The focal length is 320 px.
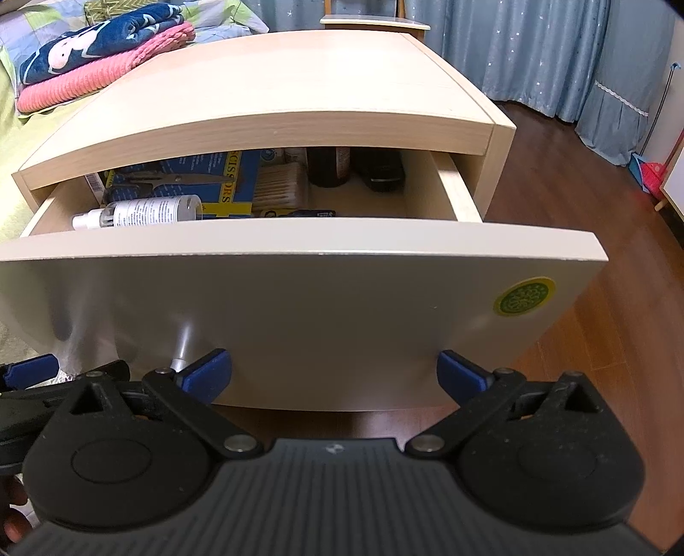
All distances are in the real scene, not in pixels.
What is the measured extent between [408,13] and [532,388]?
110.5 centimetres

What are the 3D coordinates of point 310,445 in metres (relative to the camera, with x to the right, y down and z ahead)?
(-0.005, 0.033, 0.056)

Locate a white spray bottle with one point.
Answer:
(141, 211)

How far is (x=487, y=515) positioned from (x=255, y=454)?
0.142ft

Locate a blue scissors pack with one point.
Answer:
(192, 175)

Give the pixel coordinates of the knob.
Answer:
(179, 359)

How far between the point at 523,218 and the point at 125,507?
989 mm

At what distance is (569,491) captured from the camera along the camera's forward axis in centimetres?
3.4

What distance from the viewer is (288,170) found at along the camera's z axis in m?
0.249

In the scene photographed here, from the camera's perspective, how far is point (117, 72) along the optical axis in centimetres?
44.7

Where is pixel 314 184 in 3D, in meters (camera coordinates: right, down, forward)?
(-0.019, -0.078, 0.268)

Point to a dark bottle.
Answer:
[329, 167]

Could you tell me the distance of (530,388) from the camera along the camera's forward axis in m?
0.073

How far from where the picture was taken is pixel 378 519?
4.0 centimetres

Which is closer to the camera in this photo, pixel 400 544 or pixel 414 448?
pixel 400 544

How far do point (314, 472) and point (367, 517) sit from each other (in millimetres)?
13

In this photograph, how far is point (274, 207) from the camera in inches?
9.32

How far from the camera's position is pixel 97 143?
0.434ft

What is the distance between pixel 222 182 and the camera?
20.7 cm
